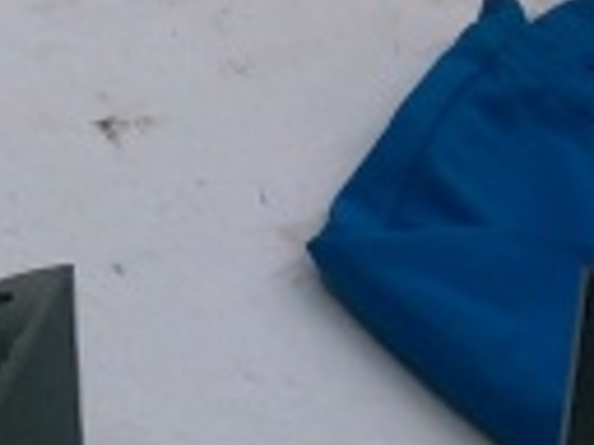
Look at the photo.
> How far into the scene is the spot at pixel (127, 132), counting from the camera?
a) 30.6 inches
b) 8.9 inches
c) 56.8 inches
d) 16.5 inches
b
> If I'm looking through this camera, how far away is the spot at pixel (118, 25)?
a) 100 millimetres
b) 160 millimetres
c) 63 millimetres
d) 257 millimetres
d
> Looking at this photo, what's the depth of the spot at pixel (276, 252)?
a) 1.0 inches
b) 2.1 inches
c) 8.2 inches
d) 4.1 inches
c
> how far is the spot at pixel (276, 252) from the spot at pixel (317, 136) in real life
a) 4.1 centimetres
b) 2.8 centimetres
a
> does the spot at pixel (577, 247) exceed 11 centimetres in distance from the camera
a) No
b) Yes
b
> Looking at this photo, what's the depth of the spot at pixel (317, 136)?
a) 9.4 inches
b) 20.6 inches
a
